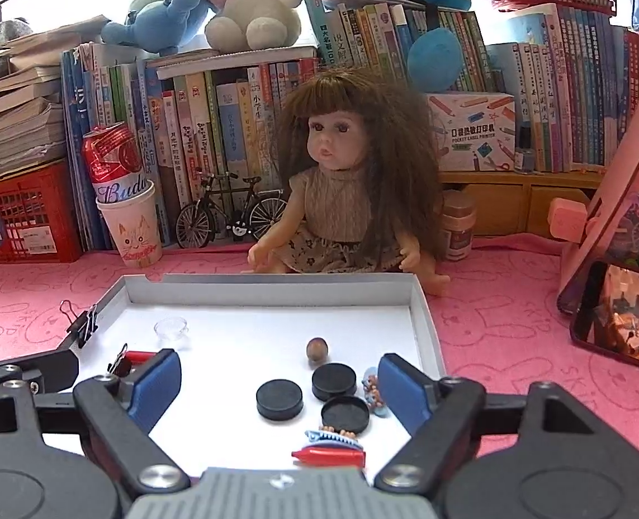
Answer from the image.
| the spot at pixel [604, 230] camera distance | 30.9 centimetres |
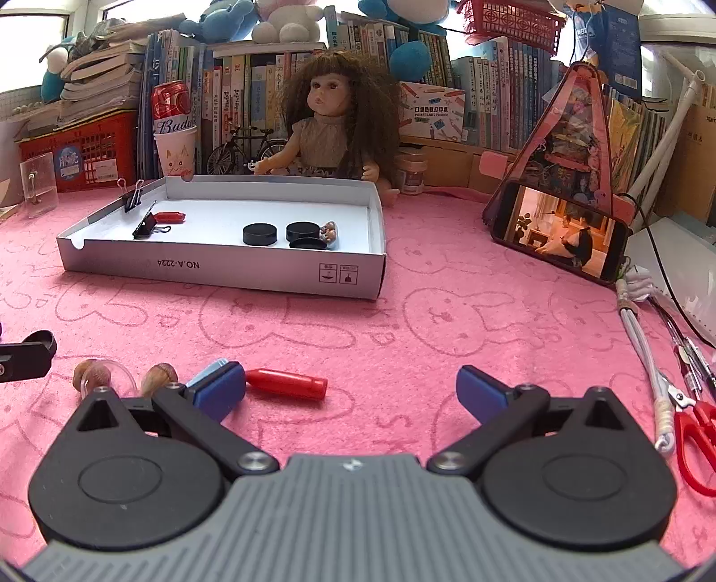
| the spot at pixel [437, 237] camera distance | 36.3 centimetres |
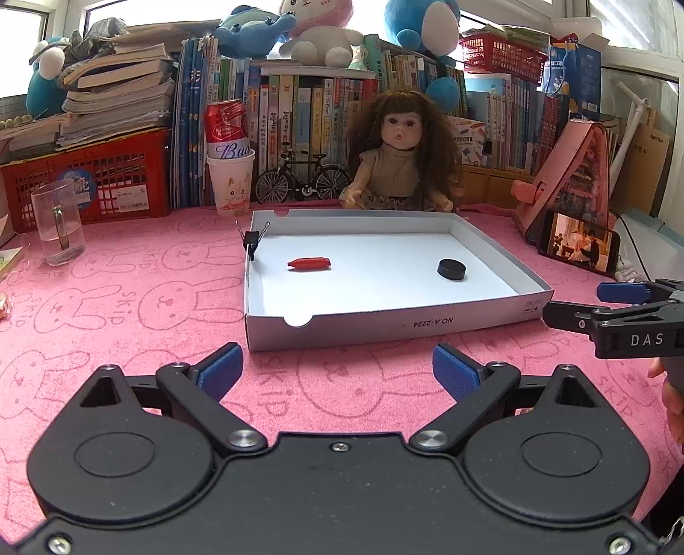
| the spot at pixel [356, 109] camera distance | 53.0 centimetres |
